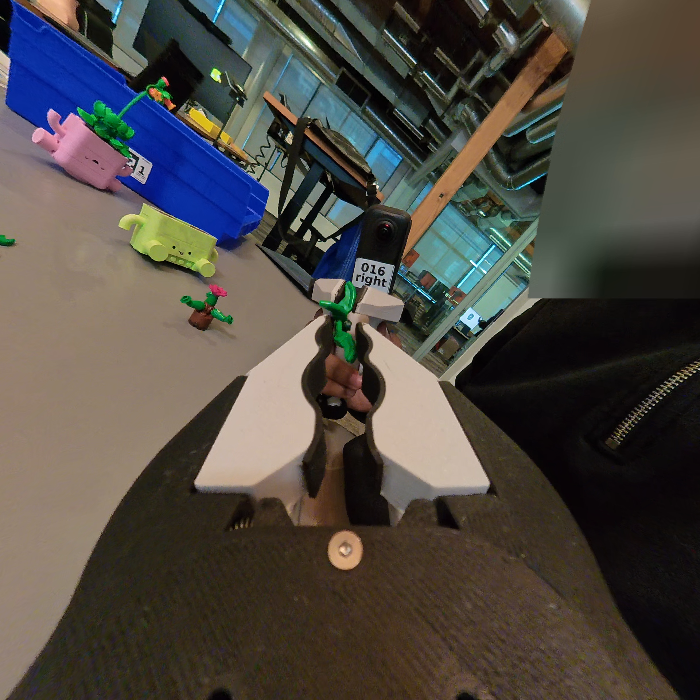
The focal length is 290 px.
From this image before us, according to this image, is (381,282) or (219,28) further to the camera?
(219,28)

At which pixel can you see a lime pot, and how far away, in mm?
(170, 244), 280 mm

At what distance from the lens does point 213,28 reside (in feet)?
14.744

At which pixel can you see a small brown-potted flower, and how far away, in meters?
(206, 307), 0.239 meters

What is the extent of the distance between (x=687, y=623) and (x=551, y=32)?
3662mm

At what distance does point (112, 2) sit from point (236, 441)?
7.946m

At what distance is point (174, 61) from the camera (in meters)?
1.609

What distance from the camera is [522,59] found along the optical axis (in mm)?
2779

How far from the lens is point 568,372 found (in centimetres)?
22.7

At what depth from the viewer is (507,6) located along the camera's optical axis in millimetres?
2200

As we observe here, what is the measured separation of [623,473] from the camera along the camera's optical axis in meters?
0.160

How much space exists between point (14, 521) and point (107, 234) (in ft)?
0.862

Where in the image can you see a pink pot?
[89, 151]

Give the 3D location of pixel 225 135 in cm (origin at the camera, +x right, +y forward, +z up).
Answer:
(-175.3, 412.3, 301.7)

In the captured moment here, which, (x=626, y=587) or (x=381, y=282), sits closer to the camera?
(x=626, y=587)

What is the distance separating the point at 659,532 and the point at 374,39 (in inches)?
208.77

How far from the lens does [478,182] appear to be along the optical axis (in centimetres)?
473.1

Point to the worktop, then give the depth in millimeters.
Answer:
(76, 360), 152 millimeters

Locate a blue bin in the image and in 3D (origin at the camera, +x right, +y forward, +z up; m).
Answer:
(170, 159), at (-0.233, 0.383, 0.249)

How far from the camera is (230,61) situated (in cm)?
467.1

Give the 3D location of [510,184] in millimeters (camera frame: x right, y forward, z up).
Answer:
(1931, 3539, 1992)
